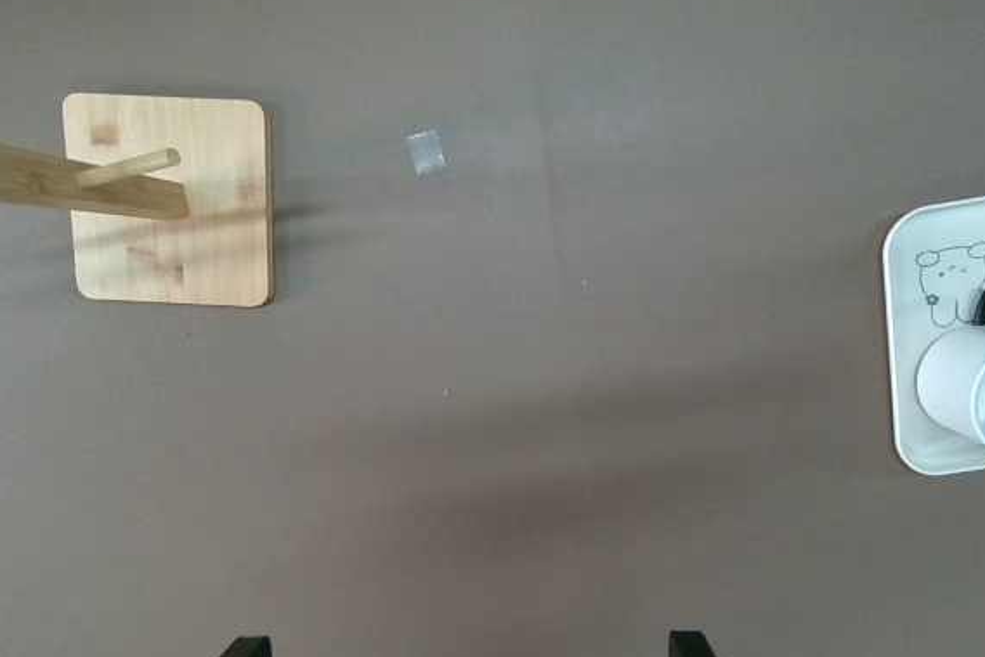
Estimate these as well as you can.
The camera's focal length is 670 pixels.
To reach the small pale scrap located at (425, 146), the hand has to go left.
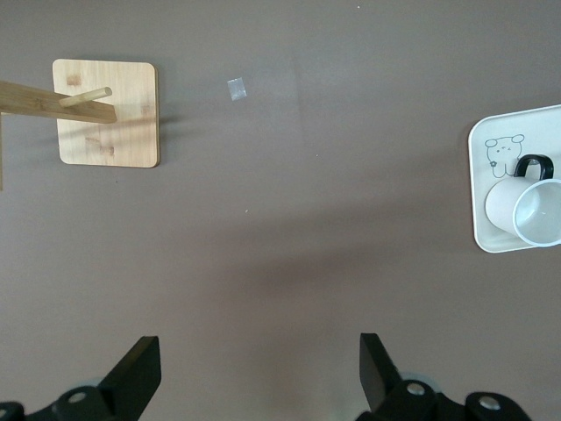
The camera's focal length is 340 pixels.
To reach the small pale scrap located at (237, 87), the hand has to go left.
